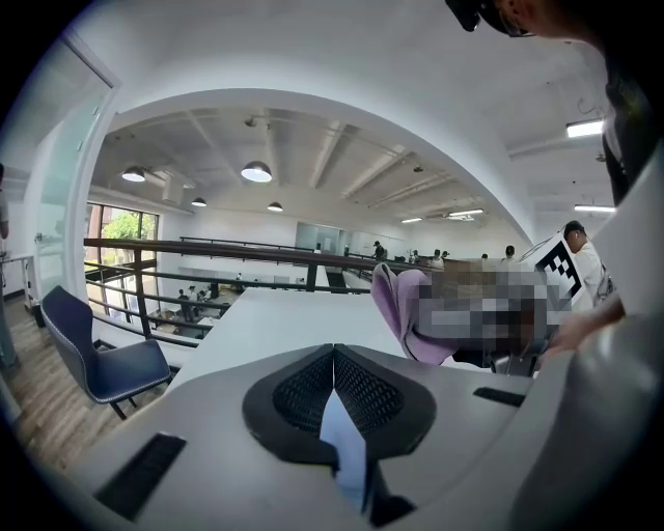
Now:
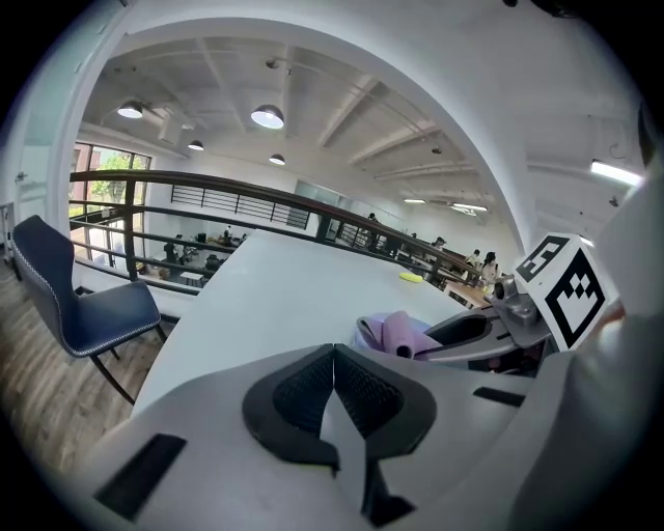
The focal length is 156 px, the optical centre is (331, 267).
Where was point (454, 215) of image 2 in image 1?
[453, 224]
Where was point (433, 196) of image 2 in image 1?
[428, 211]
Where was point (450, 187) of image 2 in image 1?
[442, 198]
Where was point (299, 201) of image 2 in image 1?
[288, 255]
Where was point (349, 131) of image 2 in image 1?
[335, 169]
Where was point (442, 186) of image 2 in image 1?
[434, 199]
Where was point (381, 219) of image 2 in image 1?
[383, 244]
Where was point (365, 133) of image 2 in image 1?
[350, 168]
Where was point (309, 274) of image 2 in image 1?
[285, 333]
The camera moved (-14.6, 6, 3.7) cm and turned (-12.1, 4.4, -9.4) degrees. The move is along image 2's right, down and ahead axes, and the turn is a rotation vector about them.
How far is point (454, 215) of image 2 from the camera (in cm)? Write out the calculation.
Match in image 1: (453, 224)
Lens distortion: too large to triangulate
Depth by eye ≈ 495.0 cm
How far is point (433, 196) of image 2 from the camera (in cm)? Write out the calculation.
Match in image 1: (428, 211)
Lens distortion: too large to triangulate
Depth by eye ≈ 512.8 cm
